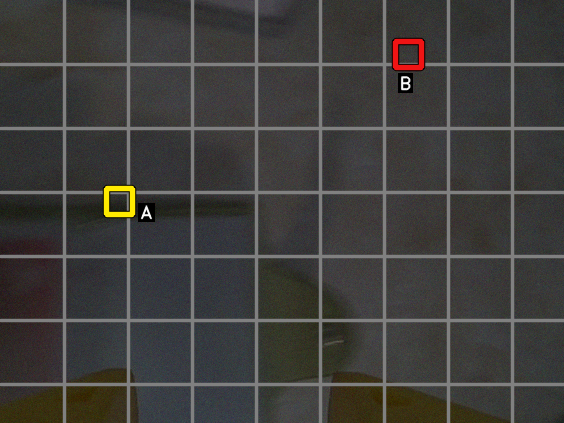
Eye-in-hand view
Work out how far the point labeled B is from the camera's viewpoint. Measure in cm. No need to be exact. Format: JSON {"answer_cm": 30}
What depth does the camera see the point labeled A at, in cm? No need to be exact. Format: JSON {"answer_cm": 18}
